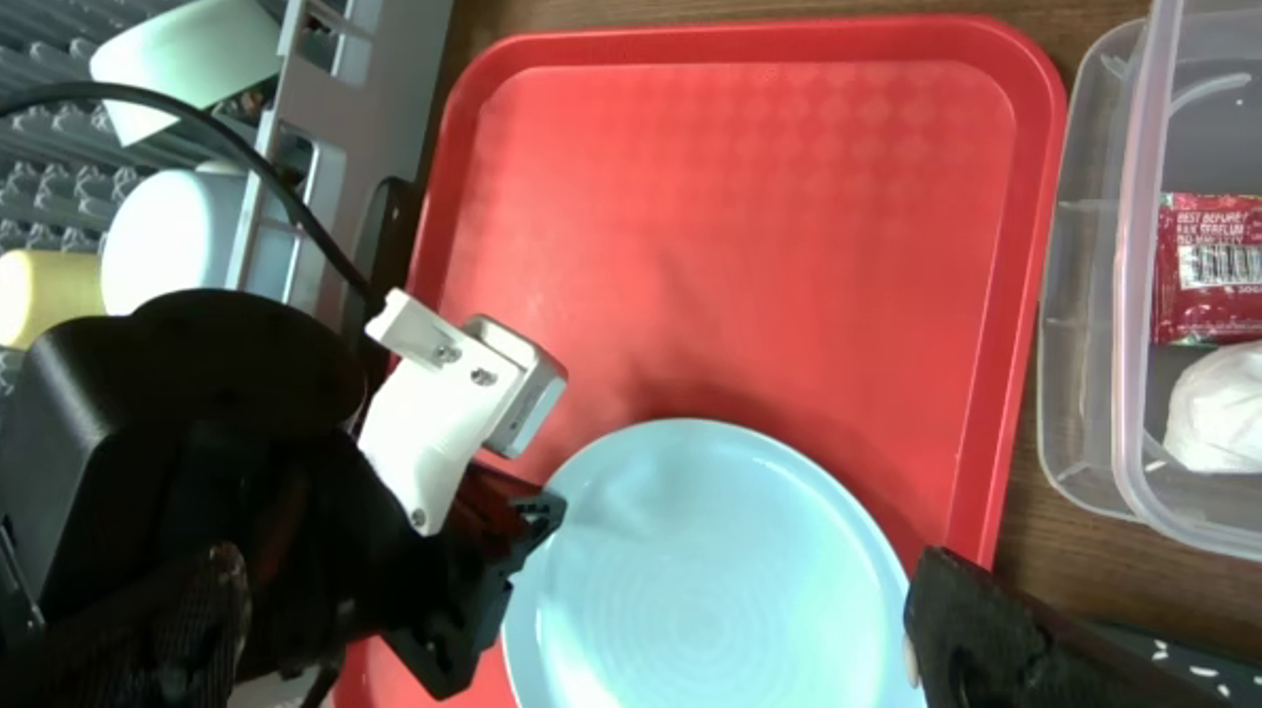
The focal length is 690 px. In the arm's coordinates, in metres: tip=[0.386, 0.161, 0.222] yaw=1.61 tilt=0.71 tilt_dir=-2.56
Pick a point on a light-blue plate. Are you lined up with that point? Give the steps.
Light-blue plate: at (713, 588)
Spot straight below the gripper: (788, 485)
Error right in the picture ~ -0.036 m
Error up in the picture ~ -0.047 m
Picture right, in the arm's axes = (cos(yaw), sin(yaw)) = (cos(1.61), sin(1.61)) = (-0.039, 0.999)
Picture up, in the arm's axes = (-sin(yaw), cos(yaw)) = (-0.999, -0.039)
Move = error right * picture right + error up * picture up = -0.036 * (-0.039, 0.999) + (-0.047) * (-0.999, -0.039) = (0.048, -0.034) m
Goal = tip + move = (0.386, 0.161) + (0.048, -0.034) = (0.434, 0.127) m
Length of the move = sqrt(0.048**2 + (-0.034)**2) = 0.059 m
Lined up (within 0.02 m)? 0.059 >= 0.02, so no
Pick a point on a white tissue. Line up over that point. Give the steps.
White tissue: at (1212, 441)
Spot straight below the gripper: (788, 485)
Error right in the picture ~ 0.135 m
Error up in the picture ~ 0.020 m
Picture right, in the arm's axes = (cos(yaw), sin(yaw)) = (cos(1.61), sin(1.61)) = (-0.039, 0.999)
Picture up, in the arm's axes = (-sin(yaw), cos(yaw)) = (-0.999, -0.039)
Move = error right * picture right + error up * picture up = 0.135 * (-0.039, 0.999) + 0.020 * (-0.999, -0.039) = (-0.025, 0.134) m
Goal = tip + move = (0.386, 0.161) + (-0.025, 0.134) = (0.361, 0.295) m
Length of the move = sqrt((-0.025)**2 + 0.134**2) = 0.136 m
Already lined up (within 0.02 m)? 0.136 >= 0.02, so no
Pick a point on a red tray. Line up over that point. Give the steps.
Red tray: at (737, 206)
Spot straight below the gripper: (788, 485)
Error right in the picture ~ -0.020 m
Error up in the picture ~ 0.129 m
Picture right, in the arm's axes = (cos(yaw), sin(yaw)) = (cos(1.61), sin(1.61)) = (-0.039, 0.999)
Picture up, in the arm's axes = (-sin(yaw), cos(yaw)) = (-0.999, -0.039)
Move = error right * picture right + error up * picture up = -0.020 * (-0.039, 0.999) + 0.129 * (-0.999, -0.039) = (-0.128, -0.025) m
Goal = tip + move = (0.386, 0.161) + (-0.128, -0.025) = (0.258, 0.136) m
Length of the move = sqrt((-0.128)**2 + (-0.025)**2) = 0.130 m
Already lined up (within 0.02 m)? 0.130 >= 0.02, so no
